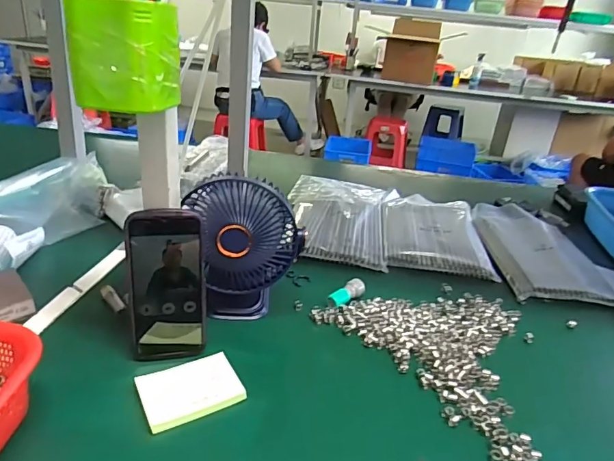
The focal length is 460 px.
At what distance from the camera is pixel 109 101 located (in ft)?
1.170

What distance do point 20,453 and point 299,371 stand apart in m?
0.274

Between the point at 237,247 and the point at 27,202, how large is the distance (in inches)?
18.51

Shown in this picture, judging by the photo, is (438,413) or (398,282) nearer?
(438,413)

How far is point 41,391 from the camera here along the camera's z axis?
0.450 meters

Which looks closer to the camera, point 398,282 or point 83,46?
point 83,46

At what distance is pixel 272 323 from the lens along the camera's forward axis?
596mm

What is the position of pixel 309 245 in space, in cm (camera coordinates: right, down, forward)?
(0.4, 2.5, 77.3)

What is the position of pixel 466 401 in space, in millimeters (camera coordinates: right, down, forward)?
(171, 183, 492)

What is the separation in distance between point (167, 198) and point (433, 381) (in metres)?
0.353

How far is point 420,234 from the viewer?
0.842m

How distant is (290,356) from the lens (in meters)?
0.546

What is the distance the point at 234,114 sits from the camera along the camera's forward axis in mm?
772

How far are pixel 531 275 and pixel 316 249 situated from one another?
0.352 metres

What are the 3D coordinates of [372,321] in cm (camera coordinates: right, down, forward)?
(8.7, 12.0, 60.5)

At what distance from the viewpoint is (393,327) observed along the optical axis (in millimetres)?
596

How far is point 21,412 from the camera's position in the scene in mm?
409

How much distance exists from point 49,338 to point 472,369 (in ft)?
1.598

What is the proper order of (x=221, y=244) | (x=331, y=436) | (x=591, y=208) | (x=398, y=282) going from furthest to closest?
(x=591, y=208)
(x=398, y=282)
(x=221, y=244)
(x=331, y=436)

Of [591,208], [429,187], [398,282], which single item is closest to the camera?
[398,282]

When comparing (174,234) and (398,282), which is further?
(398,282)

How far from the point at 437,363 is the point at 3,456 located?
0.436m

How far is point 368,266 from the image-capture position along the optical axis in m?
0.743
